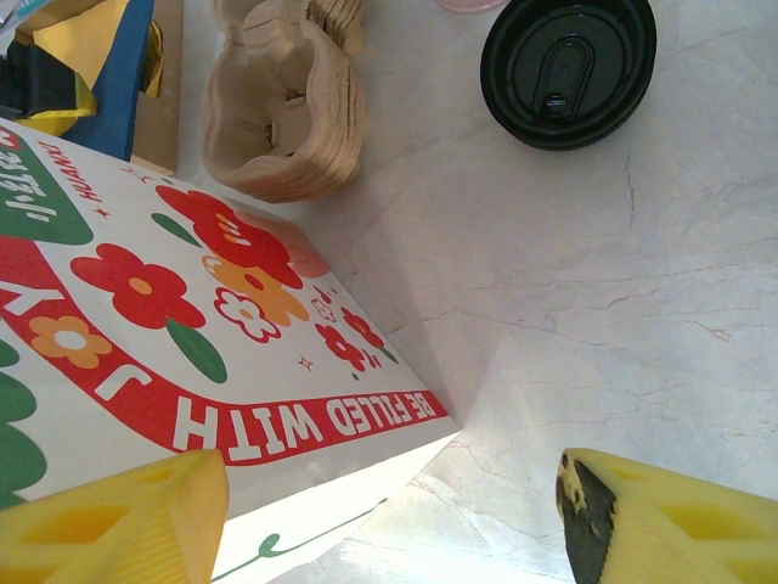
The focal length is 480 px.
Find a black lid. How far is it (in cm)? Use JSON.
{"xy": [565, 63], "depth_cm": 27.2}
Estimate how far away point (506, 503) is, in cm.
28.1
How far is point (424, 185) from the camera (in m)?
0.336
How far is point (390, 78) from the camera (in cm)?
36.2
